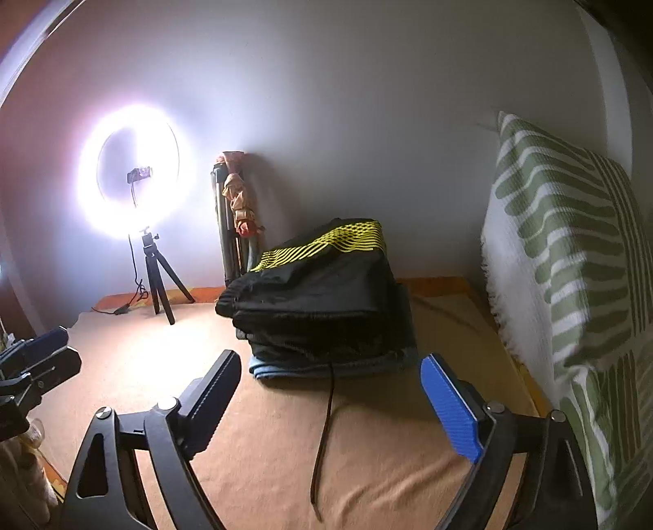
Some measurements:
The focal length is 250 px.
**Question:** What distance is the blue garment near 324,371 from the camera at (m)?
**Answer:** Around 0.332 m

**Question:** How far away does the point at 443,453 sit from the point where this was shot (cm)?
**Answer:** Around 22.9 cm

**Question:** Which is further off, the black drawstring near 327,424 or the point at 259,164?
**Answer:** The point at 259,164

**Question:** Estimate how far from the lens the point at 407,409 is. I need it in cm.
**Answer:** Around 29.4 cm

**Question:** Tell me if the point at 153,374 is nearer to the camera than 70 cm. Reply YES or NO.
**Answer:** YES

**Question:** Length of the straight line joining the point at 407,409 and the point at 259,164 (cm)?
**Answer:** Around 50.7 cm

